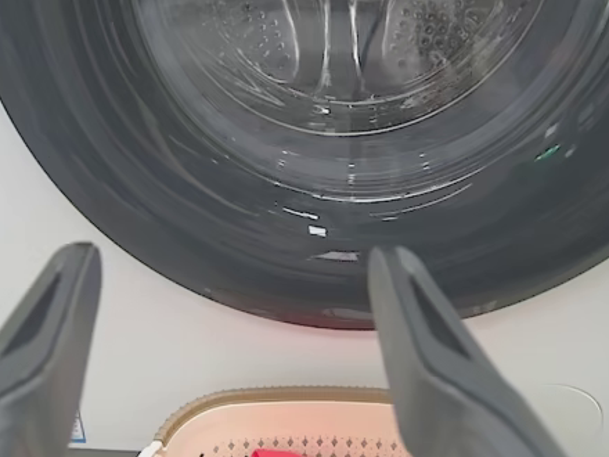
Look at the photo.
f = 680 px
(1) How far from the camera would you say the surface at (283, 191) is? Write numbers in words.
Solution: forty-five centimetres
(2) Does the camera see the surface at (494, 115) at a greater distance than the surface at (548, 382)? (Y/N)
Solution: N
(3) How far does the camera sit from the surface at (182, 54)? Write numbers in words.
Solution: forty-four centimetres
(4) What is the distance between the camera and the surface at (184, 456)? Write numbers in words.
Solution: fifty-one centimetres
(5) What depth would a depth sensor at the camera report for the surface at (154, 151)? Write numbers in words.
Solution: forty-three centimetres
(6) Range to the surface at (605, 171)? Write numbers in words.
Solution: forty-one centimetres
